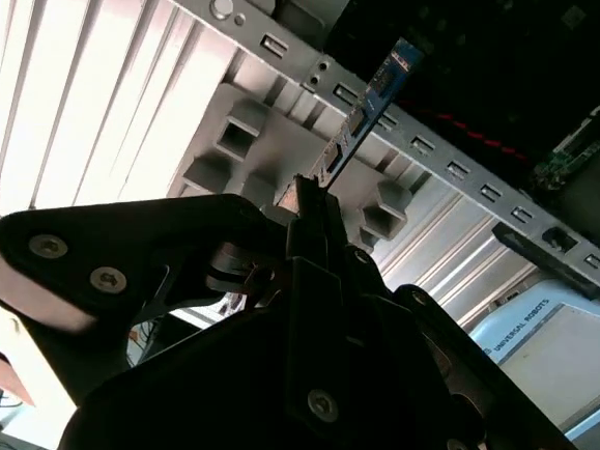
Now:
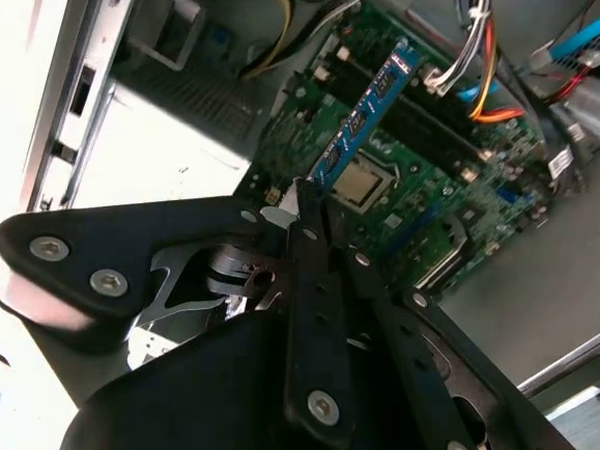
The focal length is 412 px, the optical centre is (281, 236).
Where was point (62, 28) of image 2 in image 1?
out of view
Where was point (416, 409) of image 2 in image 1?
on the gripper
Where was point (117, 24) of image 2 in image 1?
out of view
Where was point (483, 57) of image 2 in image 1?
out of view
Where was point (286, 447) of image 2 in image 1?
on the gripper
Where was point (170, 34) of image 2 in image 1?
out of view
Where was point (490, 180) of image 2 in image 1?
out of view
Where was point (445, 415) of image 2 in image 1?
on the gripper
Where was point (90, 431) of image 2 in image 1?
on the gripper
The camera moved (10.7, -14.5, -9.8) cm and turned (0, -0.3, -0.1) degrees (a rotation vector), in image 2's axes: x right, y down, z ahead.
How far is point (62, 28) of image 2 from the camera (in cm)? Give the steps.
Same point in image 1: out of view, so can't triangulate
Depth ~ 17.3 cm
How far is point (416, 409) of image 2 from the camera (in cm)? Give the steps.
Same point in image 1: it moves with the camera, so can't triangulate
Depth ~ 7.4 cm
